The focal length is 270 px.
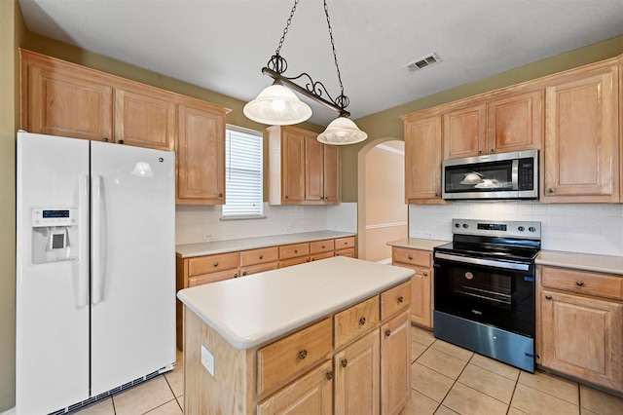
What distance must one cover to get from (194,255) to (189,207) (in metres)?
0.78

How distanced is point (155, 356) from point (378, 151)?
4882mm

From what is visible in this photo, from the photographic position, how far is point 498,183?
8.30 ft

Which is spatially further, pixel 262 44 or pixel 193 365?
pixel 262 44

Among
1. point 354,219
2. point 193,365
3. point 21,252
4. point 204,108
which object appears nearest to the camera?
point 193,365

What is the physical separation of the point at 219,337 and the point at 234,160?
2.72 metres

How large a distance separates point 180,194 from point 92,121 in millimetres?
888

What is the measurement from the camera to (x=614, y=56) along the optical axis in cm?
219

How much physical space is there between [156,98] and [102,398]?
247 centimetres

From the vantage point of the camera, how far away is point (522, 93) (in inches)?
95.0

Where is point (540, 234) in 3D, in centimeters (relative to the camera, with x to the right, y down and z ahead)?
(222, 26, 258)

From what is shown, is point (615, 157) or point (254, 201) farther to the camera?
point (254, 201)

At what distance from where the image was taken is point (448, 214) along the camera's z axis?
320cm

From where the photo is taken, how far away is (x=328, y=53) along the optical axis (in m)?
2.40

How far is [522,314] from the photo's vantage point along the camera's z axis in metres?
2.20

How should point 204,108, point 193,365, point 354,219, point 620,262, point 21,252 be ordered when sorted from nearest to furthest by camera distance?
point 193,365 → point 21,252 → point 620,262 → point 204,108 → point 354,219

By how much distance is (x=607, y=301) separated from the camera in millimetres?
1879

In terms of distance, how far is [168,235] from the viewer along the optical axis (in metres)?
2.16

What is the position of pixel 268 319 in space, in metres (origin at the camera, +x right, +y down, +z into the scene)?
(-0.17, 0.44, 1.05)

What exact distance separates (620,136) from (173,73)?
3.95 m

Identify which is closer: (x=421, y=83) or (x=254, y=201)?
(x=421, y=83)

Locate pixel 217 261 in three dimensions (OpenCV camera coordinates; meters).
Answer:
(-0.92, 0.53, 2.61)

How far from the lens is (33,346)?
162cm
